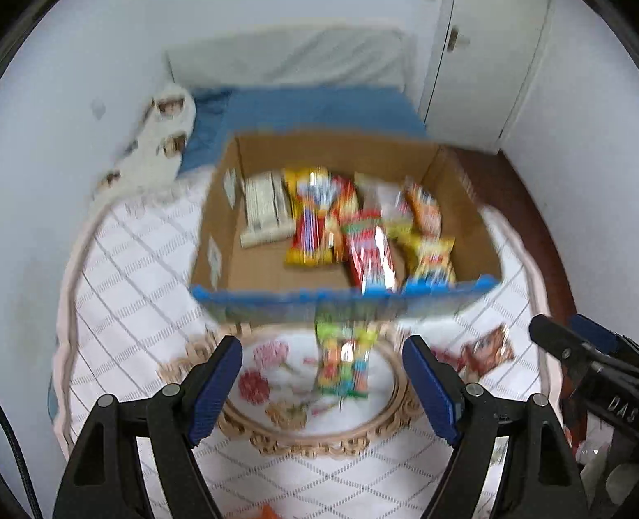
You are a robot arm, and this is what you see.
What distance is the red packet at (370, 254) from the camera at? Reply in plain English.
Maybe 31.2 cm.
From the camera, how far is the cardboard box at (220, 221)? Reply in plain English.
About 29.5 cm.
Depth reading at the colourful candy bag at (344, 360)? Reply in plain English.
Around 28.5 cm.
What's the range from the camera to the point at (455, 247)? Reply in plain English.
Depth: 33.0 cm.
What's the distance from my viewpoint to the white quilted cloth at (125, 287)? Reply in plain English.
Roughly 28.5 cm.
